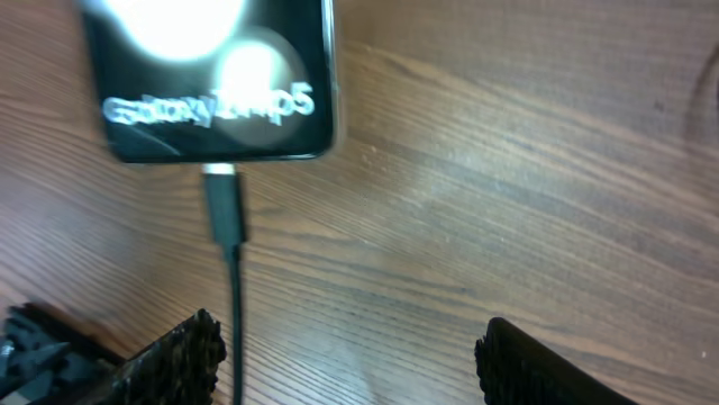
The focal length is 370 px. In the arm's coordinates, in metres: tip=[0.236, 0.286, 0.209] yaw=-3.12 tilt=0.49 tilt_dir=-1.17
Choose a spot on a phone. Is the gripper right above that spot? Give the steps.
Phone: pixel (216, 68)
Spot straight below the gripper: (407, 249)
Gap right in the picture ≈ -0.031 m
Gap up in the picture ≈ 0.067 m
Picture right, in the arm's axes = (cos(yaw), sin(yaw)) = (cos(-3.12), sin(-3.12)) = (-1.000, -0.022)
Picture up, in the arm's axes = (-sin(yaw), cos(yaw)) = (0.022, -1.000)
Move = gap right · picture right + gap up · picture up = -0.031 · (-1.000, -0.022) + 0.067 · (0.022, -1.000) = (0.032, -0.066) m
Goal = tip + move = (0.236, 0.286) + (0.032, -0.066) = (0.268, 0.220) m
Distance to move = √(0.032² + (-0.066)²) = 0.073 m
Lined up (within 0.02 m)? 0.073 ≥ 0.02, so no
